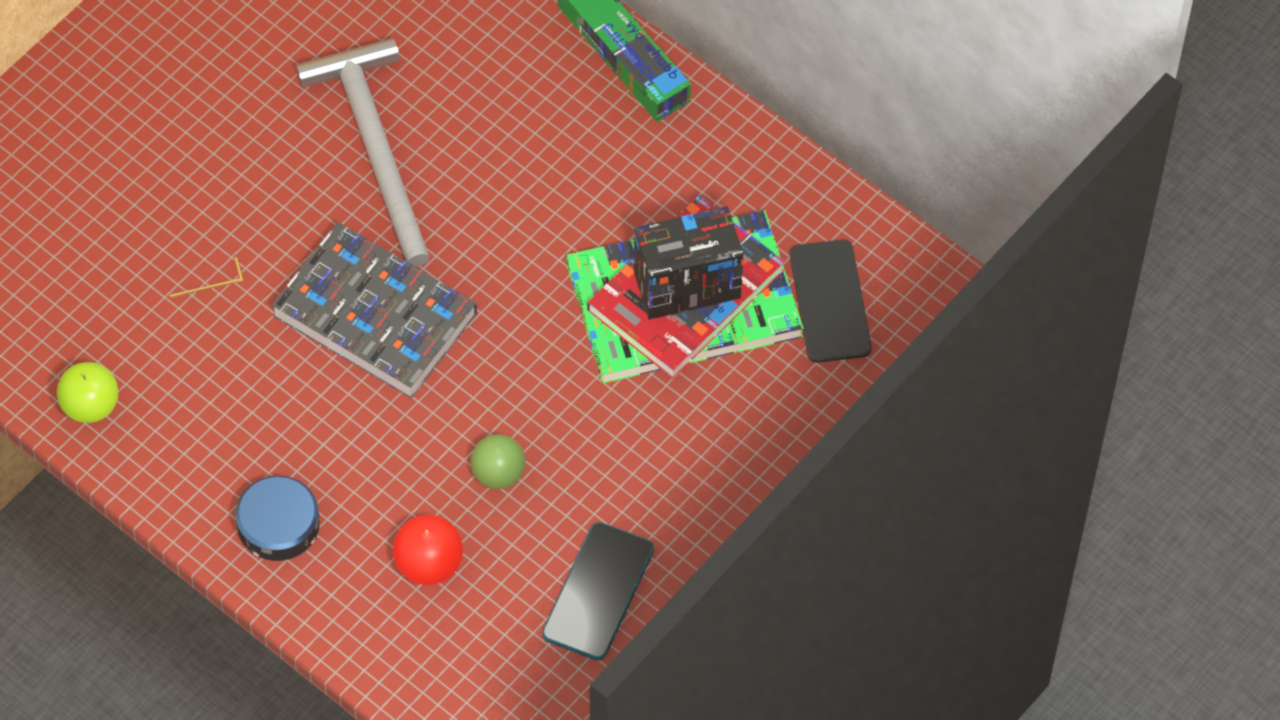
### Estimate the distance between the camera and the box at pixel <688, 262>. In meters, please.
4.63 m

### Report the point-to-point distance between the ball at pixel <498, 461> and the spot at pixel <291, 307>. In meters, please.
0.30 m

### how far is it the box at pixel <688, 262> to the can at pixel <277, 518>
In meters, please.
0.50 m

